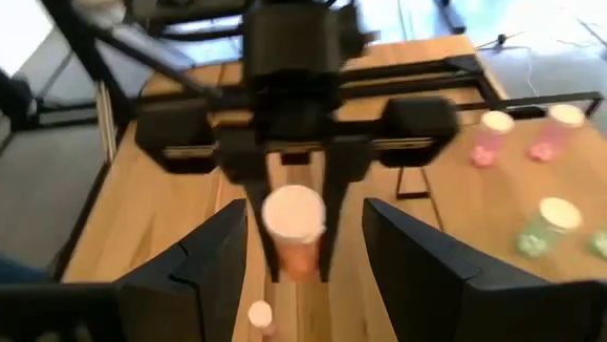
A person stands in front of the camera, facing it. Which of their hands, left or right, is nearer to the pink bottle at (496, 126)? left
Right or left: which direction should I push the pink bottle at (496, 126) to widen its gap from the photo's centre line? right
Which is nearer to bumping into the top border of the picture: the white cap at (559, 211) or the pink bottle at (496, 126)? the pink bottle
